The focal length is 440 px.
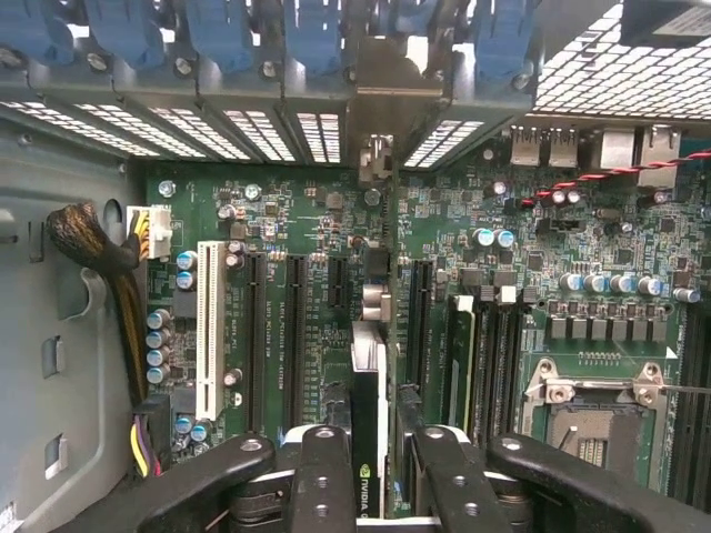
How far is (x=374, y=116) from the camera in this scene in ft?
0.408

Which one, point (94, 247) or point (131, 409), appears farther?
point (131, 409)

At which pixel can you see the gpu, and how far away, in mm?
(369,412), 138 mm

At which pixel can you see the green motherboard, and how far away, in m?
[301, 322], 0.217 m

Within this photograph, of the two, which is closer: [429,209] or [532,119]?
[532,119]

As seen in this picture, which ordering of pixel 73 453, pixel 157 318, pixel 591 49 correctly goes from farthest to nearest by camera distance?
pixel 157 318
pixel 73 453
pixel 591 49

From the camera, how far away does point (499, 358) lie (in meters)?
0.220

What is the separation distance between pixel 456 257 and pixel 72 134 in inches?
6.66

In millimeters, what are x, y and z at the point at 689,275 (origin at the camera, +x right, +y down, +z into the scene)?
(171, 2, 221)

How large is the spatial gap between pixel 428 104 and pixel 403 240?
10.7 centimetres

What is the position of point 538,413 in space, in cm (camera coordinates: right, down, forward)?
(9.5, 7.4, 22.6)

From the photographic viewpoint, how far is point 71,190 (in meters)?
0.167

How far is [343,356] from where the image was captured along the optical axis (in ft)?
0.726

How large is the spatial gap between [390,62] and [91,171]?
0.453 ft

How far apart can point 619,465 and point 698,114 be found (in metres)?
0.174

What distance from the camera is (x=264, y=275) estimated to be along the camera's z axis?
0.704 feet

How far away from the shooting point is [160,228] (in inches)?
7.89

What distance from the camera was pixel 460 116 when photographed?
0.384ft

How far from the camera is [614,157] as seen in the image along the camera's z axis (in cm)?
18.9
